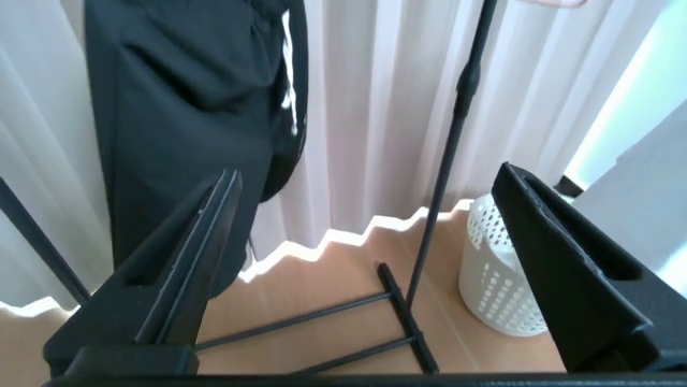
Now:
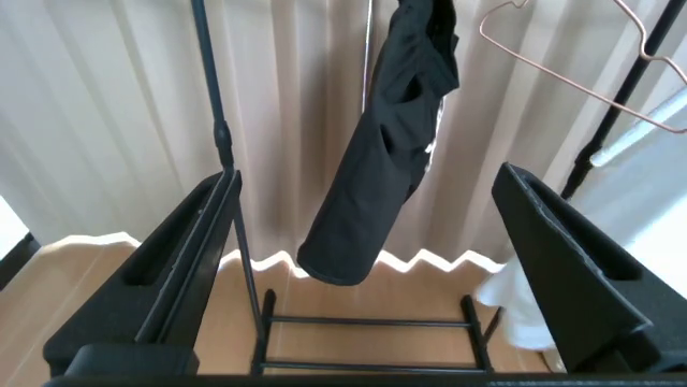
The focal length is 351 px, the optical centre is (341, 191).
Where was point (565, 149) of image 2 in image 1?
[443, 85]
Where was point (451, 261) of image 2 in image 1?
[361, 233]
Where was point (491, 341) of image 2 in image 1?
[413, 303]
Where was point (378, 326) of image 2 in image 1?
[295, 324]
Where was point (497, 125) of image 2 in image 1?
[368, 68]
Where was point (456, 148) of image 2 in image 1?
[332, 105]
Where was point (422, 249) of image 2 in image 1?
[329, 230]
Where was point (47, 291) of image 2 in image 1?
out of view
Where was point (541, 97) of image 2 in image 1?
[407, 28]
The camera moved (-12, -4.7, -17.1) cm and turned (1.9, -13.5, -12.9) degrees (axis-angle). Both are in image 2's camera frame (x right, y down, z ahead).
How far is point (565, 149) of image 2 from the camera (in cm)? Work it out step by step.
In image 1: (443, 85)
Lens distortion: small
With the camera's turn undone = (443, 85) rotated by (-1.9, 13.5, 12.9) degrees = (562, 124)
Disparity in y = 124 - 149 = -25 px
Pixels from centre = 124 - 191 = -67 px
Depth = (focal length * move down - pixels from centre * move ahead) / disparity = (351 * (-4.7) - (-67) * (-17.1)) / (-25) = (-1649.7 - 1145.7) / (-25) = -2795.4 / (-25) = 111.8 cm
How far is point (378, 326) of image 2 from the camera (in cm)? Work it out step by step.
In image 1: (295, 324)
Lens distortion: small
With the camera's turn undone = (295, 324) rotated by (-1.9, 13.5, 12.9) degrees = (347, 331)
Disparity in x = 347 - 378 = -31 px
Pixels from centre = 347 - 341 = 6 px
Depth = (focal length * move right - pixels from centre * move ahead) / disparity = (351 * (-12) - 6 * (-17.1)) / (-31) = (-4212 - (-102.6)) / (-31) = -4109.4 / (-31) = 132.6 cm
